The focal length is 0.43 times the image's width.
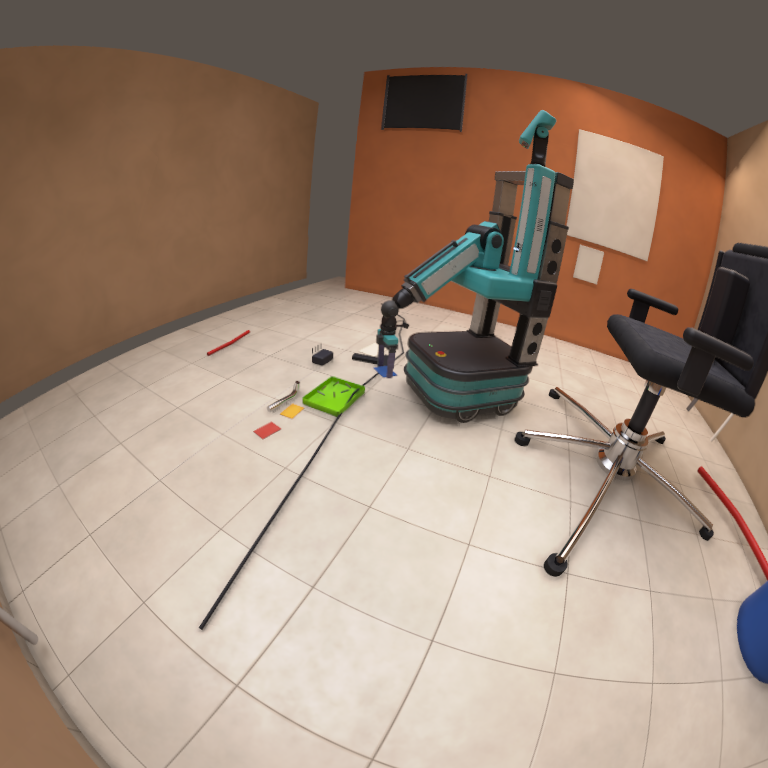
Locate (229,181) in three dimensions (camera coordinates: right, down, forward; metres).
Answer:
(-1.353, -1.774, 2.335)

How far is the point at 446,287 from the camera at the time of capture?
3065 mm

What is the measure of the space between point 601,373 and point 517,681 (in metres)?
2.312

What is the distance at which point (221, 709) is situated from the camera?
414 mm

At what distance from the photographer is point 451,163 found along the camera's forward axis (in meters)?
2.520

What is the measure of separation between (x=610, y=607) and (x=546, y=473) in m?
0.622

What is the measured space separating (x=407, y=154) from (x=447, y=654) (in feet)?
11.375

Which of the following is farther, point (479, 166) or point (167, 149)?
point (479, 166)

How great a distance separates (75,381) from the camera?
141.4 centimetres

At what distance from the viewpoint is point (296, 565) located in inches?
31.74

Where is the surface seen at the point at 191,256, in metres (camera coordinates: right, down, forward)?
(-1.588, -1.052, 2.302)

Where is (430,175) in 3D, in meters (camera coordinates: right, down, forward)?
(0.429, -1.922, 2.647)

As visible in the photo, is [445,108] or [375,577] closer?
[375,577]

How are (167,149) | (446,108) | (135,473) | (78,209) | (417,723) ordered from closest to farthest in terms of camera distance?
(417,723)
(135,473)
(78,209)
(167,149)
(446,108)

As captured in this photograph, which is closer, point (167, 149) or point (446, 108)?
point (167, 149)

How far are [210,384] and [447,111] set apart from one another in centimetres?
296.3

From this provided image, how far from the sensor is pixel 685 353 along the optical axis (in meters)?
0.887

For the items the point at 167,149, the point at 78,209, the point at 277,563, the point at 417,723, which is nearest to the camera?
the point at 417,723

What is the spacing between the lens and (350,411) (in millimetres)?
1496

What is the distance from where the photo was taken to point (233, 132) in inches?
83.23

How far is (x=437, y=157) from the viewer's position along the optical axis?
2541 millimetres

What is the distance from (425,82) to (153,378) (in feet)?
10.863

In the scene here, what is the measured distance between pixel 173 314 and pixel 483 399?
2.429m
